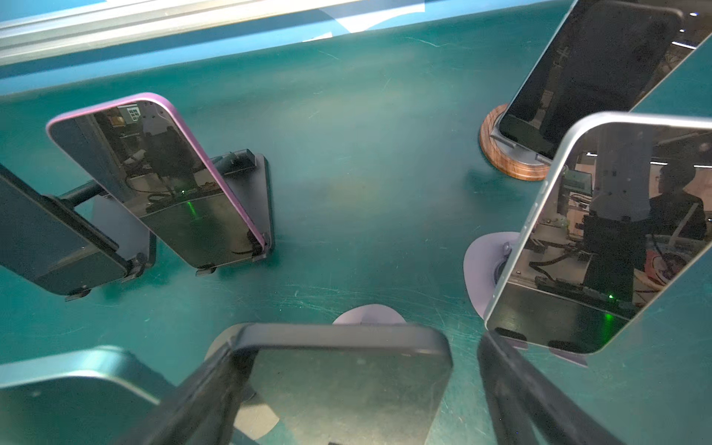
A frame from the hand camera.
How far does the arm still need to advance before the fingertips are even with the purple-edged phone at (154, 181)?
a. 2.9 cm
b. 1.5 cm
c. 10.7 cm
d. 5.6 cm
c
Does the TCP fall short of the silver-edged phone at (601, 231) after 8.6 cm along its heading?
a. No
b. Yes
a
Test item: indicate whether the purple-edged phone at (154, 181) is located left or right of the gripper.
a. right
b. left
b
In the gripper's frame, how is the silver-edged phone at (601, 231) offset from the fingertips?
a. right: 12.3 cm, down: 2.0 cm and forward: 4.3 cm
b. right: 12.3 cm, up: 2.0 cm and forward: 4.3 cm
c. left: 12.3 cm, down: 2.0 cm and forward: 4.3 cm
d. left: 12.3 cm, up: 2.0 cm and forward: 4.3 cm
b
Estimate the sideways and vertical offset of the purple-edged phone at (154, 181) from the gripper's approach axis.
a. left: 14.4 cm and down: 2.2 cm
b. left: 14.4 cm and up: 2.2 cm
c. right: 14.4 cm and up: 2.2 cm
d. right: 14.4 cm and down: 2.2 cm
b
